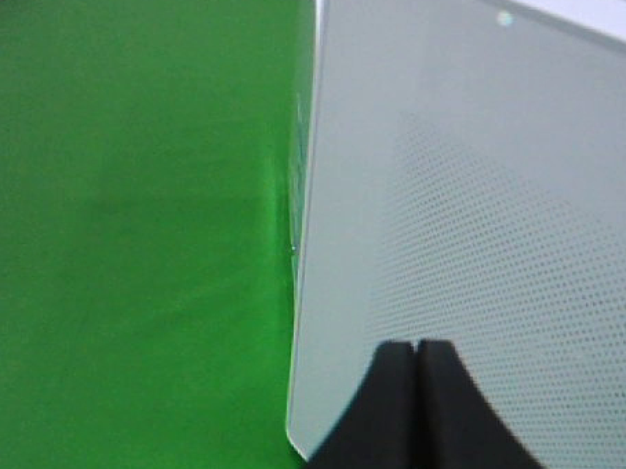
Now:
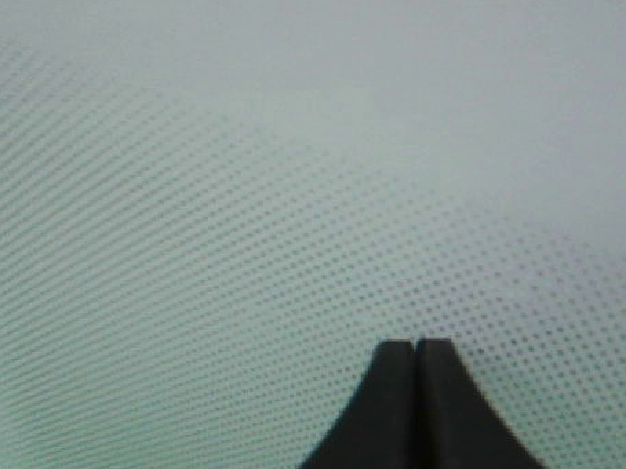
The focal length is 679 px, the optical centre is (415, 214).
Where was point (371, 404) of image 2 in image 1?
on the gripper
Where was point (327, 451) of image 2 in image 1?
on the gripper
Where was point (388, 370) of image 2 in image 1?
on the gripper
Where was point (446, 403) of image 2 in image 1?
on the gripper
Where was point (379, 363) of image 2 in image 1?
on the gripper
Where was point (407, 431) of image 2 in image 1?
on the gripper
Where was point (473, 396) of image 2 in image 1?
on the gripper
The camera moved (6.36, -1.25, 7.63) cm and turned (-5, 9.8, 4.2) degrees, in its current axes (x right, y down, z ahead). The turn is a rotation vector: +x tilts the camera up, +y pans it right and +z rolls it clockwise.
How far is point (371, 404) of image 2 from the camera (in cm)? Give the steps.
Match in image 1: it moves with the camera, so can't triangulate
Estimated depth ≈ 9.3 cm
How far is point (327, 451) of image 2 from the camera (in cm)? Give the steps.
Match in image 1: it moves with the camera, so can't triangulate
Estimated depth ≈ 8.3 cm
